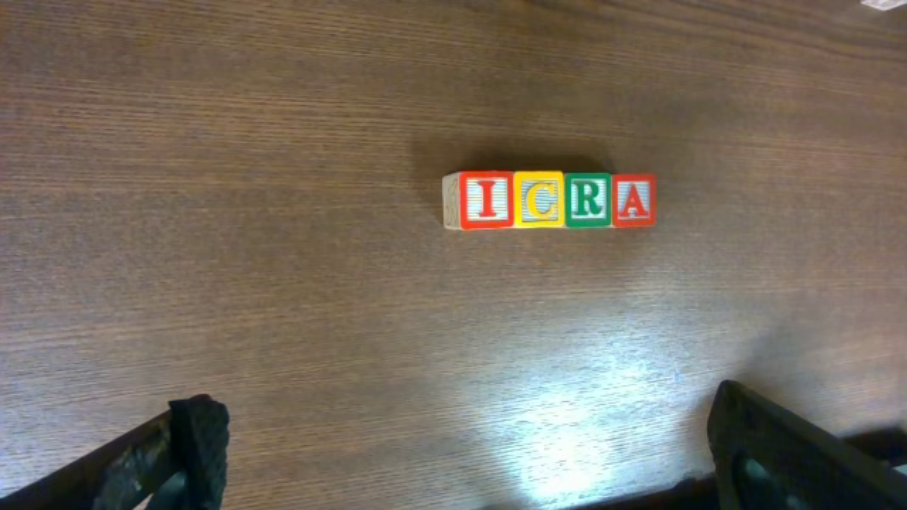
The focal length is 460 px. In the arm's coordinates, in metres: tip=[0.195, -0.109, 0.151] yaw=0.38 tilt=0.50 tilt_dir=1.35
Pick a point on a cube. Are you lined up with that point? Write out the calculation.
Cube: pixel (634, 199)
Going straight down, the gripper lands at: (362, 302)
Error right in the image ≈ 0.152 m
Error up in the image ≈ 0.060 m
Image right, in the arm's axes = (cos(yaw), sin(yaw)) = (cos(0.38), sin(0.38)) = (0.929, 0.371)
Image up, in the arm's axes = (-sin(yaw), cos(yaw)) = (-0.371, 0.929)
Move = error right × image right + error up × image up = 0.152 × (0.929, 0.371) + 0.060 × (-0.371, 0.929) = (0.119, 0.112) m
Goal = tip + move = (0.195, -0.109) + (0.119, 0.112) = (0.314, 0.003) m
Length of the move = √(0.119² + 0.112²) = 0.163 m
Lined up (within 0.02 m)? 0.163 ≥ 0.02, so no
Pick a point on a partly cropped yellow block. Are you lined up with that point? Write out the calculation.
Partly cropped yellow block: pixel (536, 184)
Going straight down, the gripper lands at: (362, 302)
Error right in the image ≈ 0.087 m
Error up in the image ≈ 0.065 m
Image right, in the arm's axes = (cos(yaw), sin(yaw)) = (cos(0.38), sin(0.38)) = (0.929, 0.371)
Image up, in the arm's axes = (-sin(yaw), cos(yaw)) = (-0.371, 0.929)
Move = error right × image right + error up × image up = 0.087 × (0.929, 0.371) + 0.065 × (-0.371, 0.929) = (0.057, 0.093) m
Goal = tip + move = (0.195, -0.109) + (0.057, 0.093) = (0.252, -0.016) m
Length of the move = √(0.057² + 0.093²) = 0.109 m
Lined up (within 0.02 m)? 0.109 ≥ 0.02, so no
